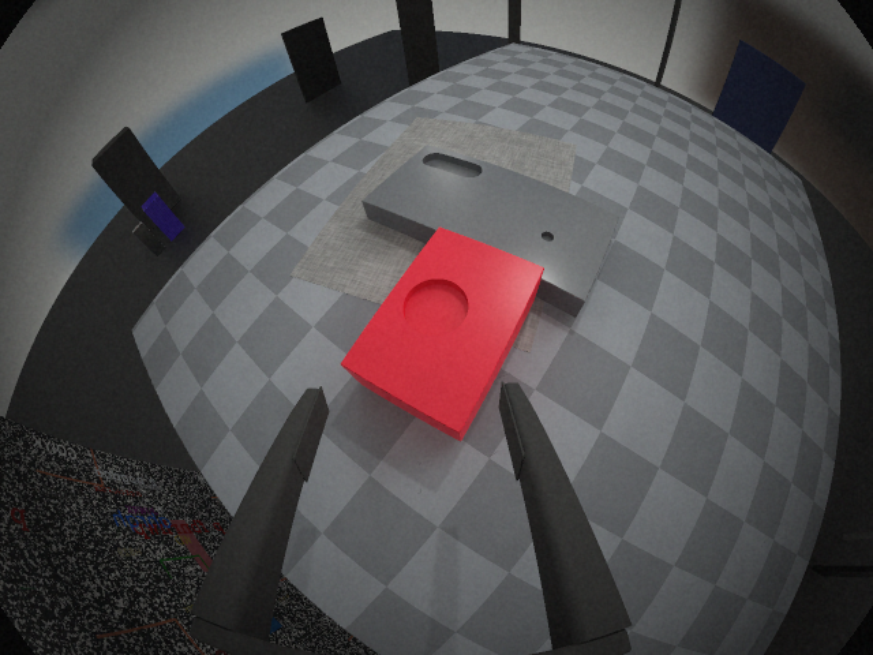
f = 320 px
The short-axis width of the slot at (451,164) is 2 centimetres.
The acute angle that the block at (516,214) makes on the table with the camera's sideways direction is 34°.
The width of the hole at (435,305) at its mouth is 4 centimetres.
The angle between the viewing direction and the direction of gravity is 27°.
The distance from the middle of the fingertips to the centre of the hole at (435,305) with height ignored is 6 centimetres.
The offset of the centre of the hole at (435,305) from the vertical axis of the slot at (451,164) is 16 centimetres.
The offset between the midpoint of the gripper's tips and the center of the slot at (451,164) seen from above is 22 centimetres.
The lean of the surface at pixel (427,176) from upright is 90°.
